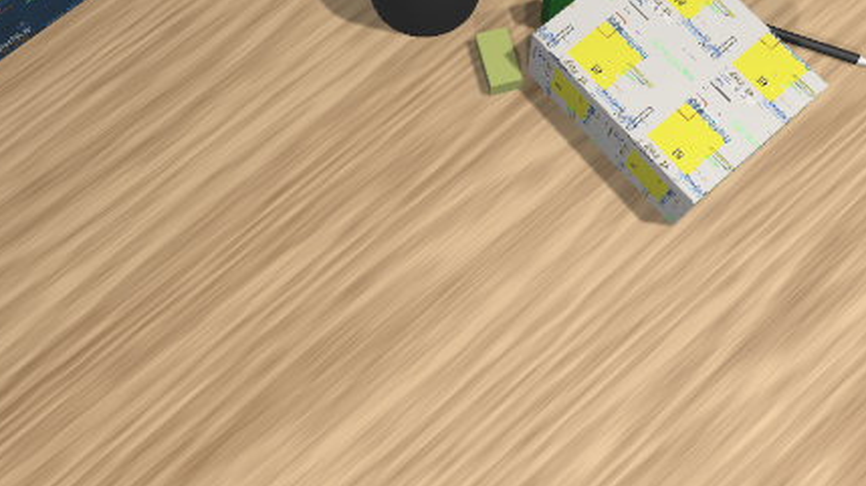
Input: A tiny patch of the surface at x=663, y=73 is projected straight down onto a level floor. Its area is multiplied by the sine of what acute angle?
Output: 90°.
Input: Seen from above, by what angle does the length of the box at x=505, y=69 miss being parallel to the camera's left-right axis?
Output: 76°.
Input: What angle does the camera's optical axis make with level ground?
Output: 78°.
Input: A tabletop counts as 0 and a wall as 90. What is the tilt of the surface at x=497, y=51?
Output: 0°.
